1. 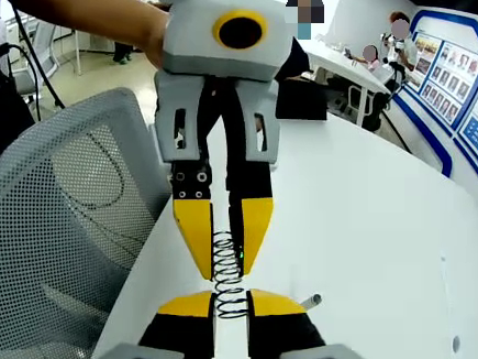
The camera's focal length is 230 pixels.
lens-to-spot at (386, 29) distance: 301 cm
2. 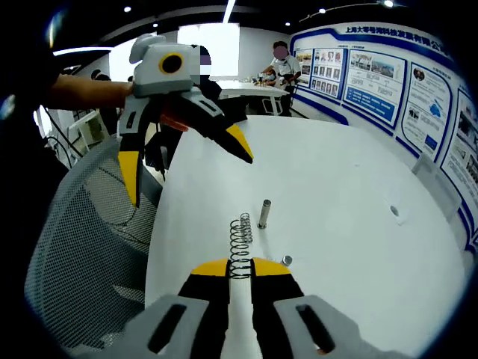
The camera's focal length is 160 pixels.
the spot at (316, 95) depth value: 280 cm
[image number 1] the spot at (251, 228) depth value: 13 cm
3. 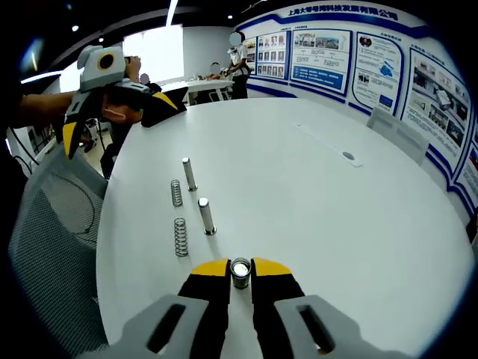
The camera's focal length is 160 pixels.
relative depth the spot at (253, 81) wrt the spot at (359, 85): 205 cm
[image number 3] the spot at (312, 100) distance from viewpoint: 212 cm
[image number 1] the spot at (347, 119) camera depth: 227 cm
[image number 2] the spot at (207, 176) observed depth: 36 cm
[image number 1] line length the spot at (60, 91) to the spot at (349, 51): 372 cm
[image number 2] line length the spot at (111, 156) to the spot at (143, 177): 9 cm
